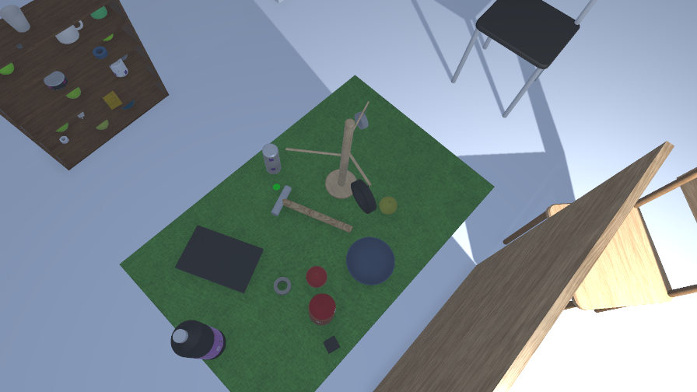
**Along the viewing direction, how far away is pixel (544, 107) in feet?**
8.2

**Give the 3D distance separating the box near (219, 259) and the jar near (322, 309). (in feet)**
1.3

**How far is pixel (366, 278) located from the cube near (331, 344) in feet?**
0.8

